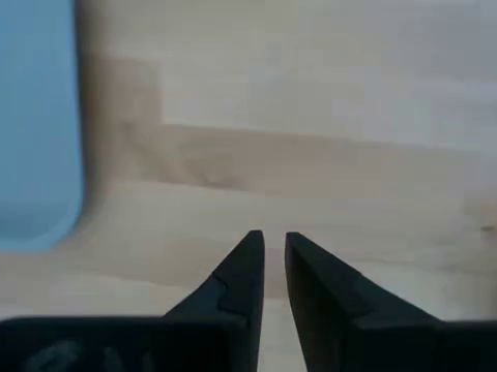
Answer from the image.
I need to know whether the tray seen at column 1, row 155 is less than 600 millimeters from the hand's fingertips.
Yes

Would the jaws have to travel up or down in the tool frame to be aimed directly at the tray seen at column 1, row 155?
Down

